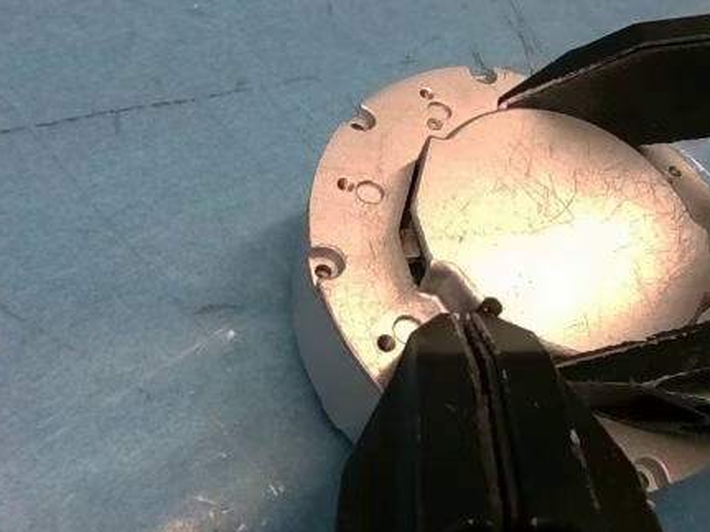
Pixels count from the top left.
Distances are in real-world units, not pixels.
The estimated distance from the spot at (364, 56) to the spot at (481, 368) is 142 mm.
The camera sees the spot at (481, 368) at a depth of 82 mm.
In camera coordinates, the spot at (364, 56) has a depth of 201 mm.
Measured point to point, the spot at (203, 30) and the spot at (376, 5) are 61 mm apart.
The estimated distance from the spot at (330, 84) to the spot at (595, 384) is 124 mm.
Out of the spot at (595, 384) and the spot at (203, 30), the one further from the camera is the spot at (203, 30).
